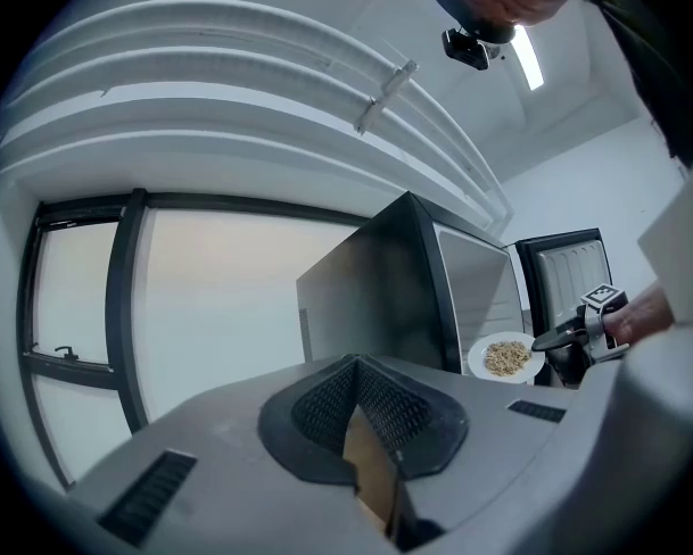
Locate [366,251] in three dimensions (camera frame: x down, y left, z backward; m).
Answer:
(-0.025, -0.020, -0.165)

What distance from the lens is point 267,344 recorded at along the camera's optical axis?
0.761m

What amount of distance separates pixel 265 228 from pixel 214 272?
0.355 metres

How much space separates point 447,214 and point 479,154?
4.658ft

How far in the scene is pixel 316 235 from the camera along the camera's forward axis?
103.3 cm

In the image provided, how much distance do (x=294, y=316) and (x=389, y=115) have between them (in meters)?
1.130

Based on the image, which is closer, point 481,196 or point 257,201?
point 257,201

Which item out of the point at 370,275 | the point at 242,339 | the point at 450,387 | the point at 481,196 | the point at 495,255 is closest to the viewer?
the point at 450,387

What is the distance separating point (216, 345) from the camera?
0.646 meters

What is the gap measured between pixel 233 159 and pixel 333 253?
0.745 meters

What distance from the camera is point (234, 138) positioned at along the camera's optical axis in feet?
1.864

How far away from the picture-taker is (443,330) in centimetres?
10.3

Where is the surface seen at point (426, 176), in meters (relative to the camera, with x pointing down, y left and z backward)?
(-0.789, -0.621, -1.148)

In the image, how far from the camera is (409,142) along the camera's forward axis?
80.6cm

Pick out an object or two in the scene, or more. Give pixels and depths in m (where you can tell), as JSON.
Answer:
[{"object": "fridge", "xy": [382, 287], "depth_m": 0.147}, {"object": "held plate", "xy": [508, 357]}]

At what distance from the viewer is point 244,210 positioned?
2.727ft

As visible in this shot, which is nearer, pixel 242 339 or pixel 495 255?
pixel 495 255

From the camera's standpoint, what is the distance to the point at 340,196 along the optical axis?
96.7 cm
